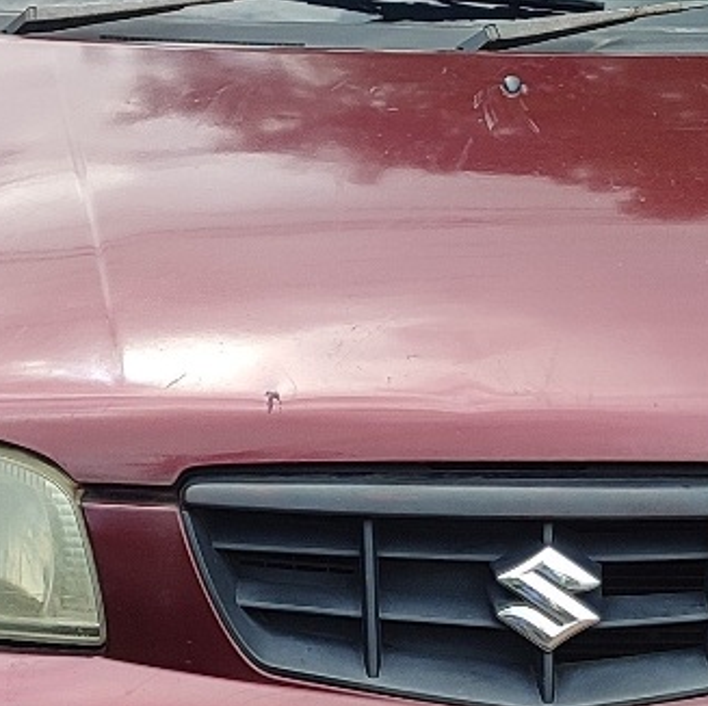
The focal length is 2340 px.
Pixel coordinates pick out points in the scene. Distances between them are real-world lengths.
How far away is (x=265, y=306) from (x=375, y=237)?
0.56 feet

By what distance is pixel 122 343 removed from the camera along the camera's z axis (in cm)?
223

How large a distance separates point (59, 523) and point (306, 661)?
0.26m

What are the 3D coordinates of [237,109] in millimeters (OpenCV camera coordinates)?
(-133, -277, 2663)

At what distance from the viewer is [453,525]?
212 cm

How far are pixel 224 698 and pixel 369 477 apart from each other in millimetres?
234

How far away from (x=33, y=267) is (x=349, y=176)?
36 centimetres

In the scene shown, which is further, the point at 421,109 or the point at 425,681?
the point at 421,109

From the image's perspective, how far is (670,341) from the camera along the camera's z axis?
2.21 m

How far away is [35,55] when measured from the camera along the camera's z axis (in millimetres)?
2822

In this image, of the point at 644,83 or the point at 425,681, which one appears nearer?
the point at 425,681

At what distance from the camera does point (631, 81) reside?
274cm

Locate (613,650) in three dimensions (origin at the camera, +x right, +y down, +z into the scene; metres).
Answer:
(0.24, 0.27, 2.15)

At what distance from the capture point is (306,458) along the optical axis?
2110mm

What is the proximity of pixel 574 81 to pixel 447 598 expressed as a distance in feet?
2.71

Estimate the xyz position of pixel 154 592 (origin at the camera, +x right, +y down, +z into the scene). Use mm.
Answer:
(-178, 215, 2126)

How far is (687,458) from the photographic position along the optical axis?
2.10 m

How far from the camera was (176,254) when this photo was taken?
237 centimetres

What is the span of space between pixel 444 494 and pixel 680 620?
25 centimetres

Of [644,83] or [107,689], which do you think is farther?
[644,83]

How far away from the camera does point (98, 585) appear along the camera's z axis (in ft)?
7.04
